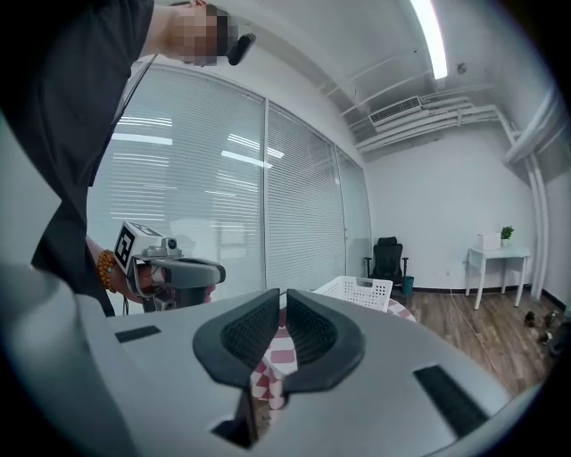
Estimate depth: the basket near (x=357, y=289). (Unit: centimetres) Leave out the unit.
57.9

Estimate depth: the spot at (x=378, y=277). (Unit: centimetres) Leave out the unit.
192.2

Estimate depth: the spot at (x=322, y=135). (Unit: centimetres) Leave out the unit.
151.0

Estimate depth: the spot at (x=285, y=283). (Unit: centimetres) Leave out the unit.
96.8

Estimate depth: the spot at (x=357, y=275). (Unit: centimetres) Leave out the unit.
179.5

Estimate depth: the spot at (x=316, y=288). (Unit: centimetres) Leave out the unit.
119.3

